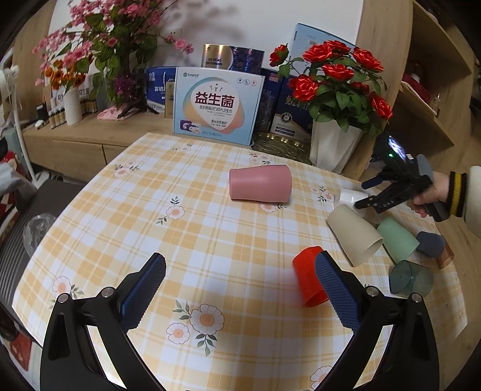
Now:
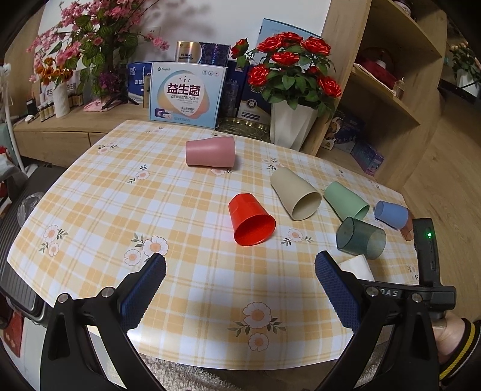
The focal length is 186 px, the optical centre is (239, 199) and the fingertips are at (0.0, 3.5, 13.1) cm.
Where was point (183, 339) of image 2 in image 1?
out of view
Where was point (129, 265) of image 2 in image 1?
[175, 343]
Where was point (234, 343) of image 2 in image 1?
out of view
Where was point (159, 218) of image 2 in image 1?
[206, 278]
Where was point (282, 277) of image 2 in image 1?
[347, 335]
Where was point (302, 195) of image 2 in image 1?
[369, 243]
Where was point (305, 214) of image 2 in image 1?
[365, 259]
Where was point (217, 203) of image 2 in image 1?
[275, 253]
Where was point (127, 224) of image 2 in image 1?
[164, 287]
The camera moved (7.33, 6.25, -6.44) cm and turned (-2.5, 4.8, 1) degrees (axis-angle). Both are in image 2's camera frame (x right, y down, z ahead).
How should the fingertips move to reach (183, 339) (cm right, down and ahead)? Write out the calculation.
Same point in image 1: out of view, so can't triangulate
Depth by eye ~ 16.6 cm
Right of the camera ~ -6.6 cm
Down from the camera ~ 16.4 cm
From the fingertips = (right, down, depth) - fingertips = (-6.6, 16.4, 16.6) - (0.0, 3.5, 13.1) = (-6.6, 12.9, 3.5) cm
Is that point where the fingertips would close? no
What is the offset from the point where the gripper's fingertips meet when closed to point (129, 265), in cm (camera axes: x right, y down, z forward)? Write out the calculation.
Same point in image 1: (175, 343)
Lens distortion: too large to triangulate
Depth by eye ~ 21.4 cm
Right of the camera ~ -15.3 cm
Down from the camera ~ 9.1 cm
From the fingertips = (right, down, depth) - fingertips = (-15.3, 9.1, 21.4) - (0.0, 3.5, 13.1) = (-15.3, 5.6, 8.3) cm
Is that point where the fingertips would close? no
